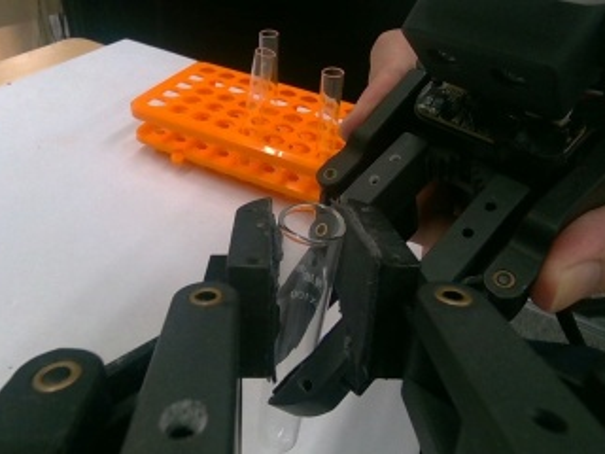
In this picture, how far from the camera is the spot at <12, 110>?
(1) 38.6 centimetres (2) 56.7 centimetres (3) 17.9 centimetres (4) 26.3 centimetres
(1)
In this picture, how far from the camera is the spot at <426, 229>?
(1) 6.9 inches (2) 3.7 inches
(1)
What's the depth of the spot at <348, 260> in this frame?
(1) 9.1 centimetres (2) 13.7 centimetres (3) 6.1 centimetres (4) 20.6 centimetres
(1)
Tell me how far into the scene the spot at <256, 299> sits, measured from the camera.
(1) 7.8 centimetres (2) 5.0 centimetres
(1)
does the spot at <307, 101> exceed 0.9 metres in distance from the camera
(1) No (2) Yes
(1)
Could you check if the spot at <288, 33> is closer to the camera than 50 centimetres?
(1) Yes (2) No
(2)
